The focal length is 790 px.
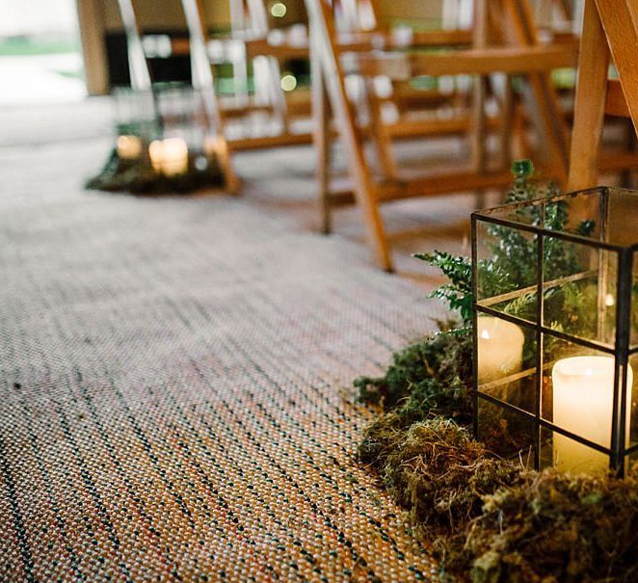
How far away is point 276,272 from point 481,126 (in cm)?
92

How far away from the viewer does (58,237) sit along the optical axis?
2.47 m

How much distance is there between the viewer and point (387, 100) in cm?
373

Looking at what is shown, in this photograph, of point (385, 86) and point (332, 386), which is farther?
point (385, 86)

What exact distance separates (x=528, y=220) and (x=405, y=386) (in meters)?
0.33

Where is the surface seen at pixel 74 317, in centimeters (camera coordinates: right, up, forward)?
(-54, -6, 177)

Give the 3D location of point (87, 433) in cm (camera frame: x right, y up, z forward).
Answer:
(-36, -22, 124)

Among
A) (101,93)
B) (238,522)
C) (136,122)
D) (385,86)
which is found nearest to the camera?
(238,522)

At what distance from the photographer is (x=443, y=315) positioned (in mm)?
1671

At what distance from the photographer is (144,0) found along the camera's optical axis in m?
6.16

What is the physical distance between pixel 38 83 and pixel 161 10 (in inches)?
90.2

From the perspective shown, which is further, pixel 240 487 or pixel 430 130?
pixel 430 130

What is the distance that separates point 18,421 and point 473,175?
4.90 feet

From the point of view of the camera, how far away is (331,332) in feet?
5.34

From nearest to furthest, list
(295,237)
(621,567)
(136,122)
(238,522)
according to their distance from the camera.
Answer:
(621,567)
(238,522)
(295,237)
(136,122)

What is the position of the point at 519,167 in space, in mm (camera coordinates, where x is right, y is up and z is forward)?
(311, 193, 1230)

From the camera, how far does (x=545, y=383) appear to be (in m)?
1.03

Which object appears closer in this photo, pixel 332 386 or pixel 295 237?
pixel 332 386

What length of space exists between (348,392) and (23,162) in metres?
3.02

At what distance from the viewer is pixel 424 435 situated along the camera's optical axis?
105 centimetres

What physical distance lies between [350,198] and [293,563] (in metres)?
1.55

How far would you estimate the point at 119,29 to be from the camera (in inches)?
246

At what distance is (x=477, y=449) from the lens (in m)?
1.02
